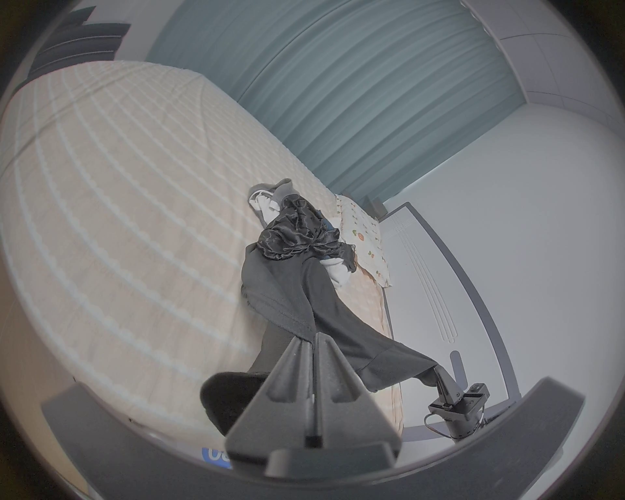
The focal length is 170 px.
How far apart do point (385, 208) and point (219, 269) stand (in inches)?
61.90

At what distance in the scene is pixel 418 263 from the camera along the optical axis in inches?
34.09

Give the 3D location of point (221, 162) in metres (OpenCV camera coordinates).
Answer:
(-0.308, -0.298, 0.502)

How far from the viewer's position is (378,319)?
0.740 metres

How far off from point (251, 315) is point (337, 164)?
154.3 cm

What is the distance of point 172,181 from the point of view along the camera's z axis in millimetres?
323

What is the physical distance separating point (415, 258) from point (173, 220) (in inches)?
43.09

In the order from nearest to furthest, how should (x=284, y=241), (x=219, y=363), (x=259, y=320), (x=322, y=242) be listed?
1. (x=219, y=363)
2. (x=259, y=320)
3. (x=284, y=241)
4. (x=322, y=242)

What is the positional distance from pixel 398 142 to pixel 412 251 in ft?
3.456

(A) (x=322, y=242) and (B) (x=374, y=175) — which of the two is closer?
(A) (x=322, y=242)

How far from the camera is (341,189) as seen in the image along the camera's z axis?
1.655m

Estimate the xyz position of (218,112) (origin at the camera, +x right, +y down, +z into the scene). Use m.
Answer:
(-0.489, -0.721, 0.666)

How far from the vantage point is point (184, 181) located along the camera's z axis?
35.3 cm

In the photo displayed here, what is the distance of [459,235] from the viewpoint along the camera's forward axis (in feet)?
2.523

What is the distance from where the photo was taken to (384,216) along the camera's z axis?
1426mm

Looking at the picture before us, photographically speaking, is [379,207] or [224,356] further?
[379,207]

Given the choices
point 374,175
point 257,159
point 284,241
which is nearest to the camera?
point 284,241

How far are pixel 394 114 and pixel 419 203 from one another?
0.812m

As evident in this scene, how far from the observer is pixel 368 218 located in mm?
1286

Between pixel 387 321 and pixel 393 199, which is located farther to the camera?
pixel 393 199

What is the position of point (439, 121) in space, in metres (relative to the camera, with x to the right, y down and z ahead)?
(1.162, -1.158, 1.063)

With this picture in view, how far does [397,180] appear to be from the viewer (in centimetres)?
151.1

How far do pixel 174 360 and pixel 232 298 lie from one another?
0.159 m
